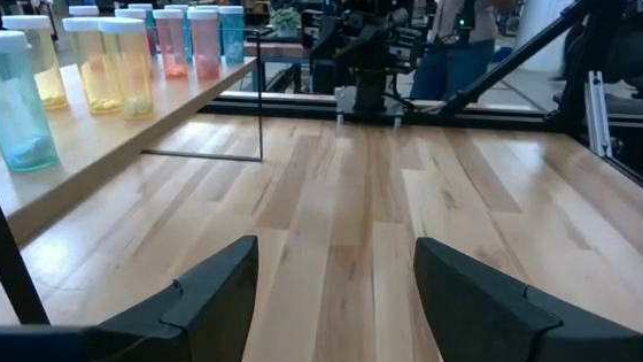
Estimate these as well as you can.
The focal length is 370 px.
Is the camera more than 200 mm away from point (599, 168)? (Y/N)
Y

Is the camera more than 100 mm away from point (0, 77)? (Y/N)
Y

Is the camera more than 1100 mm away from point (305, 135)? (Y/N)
N

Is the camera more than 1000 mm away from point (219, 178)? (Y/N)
N

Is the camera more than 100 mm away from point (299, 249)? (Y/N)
Y

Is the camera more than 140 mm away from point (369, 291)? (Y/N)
Y

